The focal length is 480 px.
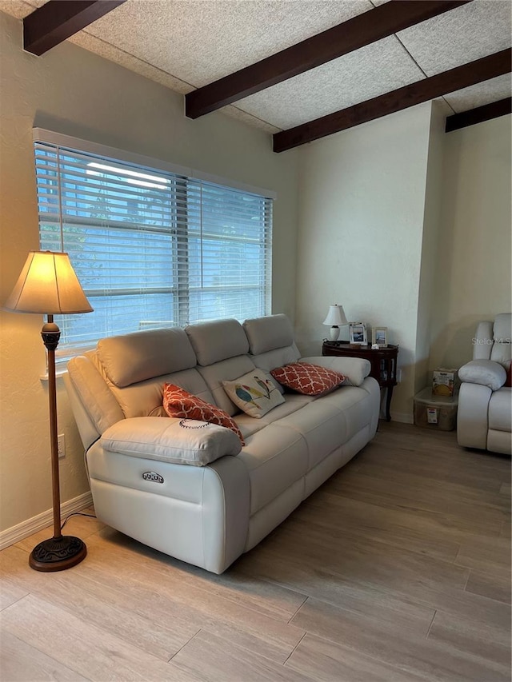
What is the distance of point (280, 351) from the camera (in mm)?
3758

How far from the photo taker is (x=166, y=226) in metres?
3.25

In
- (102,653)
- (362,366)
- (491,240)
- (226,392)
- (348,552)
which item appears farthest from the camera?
(491,240)

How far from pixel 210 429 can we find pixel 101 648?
2.86ft

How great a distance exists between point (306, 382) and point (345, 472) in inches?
25.9

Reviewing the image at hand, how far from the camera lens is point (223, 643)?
1.76 metres

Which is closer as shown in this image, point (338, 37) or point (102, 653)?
point (102, 653)

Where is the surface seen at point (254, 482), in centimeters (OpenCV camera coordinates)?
(-1, 64, 219)

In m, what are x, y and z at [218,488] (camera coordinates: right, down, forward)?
(-0.16, 0.61, 1.98)

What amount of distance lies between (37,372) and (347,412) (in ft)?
6.15

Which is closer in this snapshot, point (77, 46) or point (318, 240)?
point (77, 46)

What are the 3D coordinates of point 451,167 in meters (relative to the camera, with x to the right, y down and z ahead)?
(1.79, -1.59, 4.44)

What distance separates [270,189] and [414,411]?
2320 millimetres

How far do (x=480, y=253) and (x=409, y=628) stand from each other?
3491 millimetres

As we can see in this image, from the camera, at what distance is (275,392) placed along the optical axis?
3.18 metres

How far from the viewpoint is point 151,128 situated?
3033mm

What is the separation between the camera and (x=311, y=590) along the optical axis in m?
2.06

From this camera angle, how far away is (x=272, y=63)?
9.40 ft

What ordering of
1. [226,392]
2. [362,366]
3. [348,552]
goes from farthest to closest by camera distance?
[362,366] → [226,392] → [348,552]

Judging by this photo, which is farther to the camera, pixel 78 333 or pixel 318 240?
pixel 318 240

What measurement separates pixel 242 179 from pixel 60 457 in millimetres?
2490

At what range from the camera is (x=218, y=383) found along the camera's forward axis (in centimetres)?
300

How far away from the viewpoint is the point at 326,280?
182 inches
